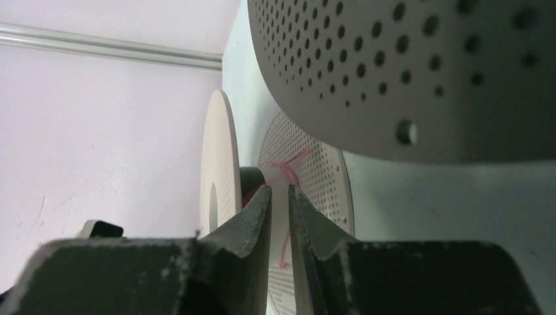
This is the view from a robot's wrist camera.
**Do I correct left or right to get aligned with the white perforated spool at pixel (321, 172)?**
right

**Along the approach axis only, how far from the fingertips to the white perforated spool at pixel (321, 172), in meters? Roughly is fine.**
around 0.03 meters

